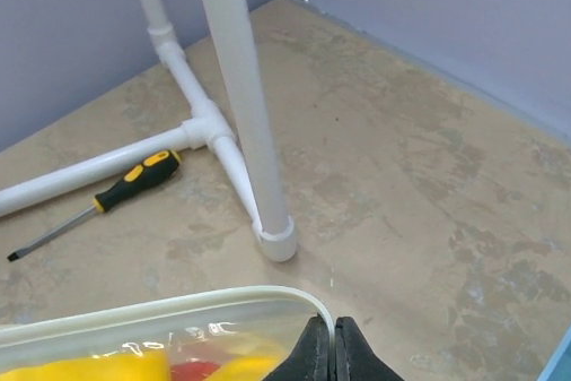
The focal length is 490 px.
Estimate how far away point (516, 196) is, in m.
0.54
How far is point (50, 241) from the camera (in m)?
0.51
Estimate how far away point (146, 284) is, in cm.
48.2
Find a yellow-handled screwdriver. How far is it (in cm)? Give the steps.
Pixel: (156, 169)
Edges: (8, 258), (178, 156)
Apparent span = sqrt((178 - 8)^2 + (258 - 156)^2) = 198 px
True span: about 20.2 cm
Distance = focal length * true span / apparent span = 490 * 20.2 / 198 = 50.0 cm
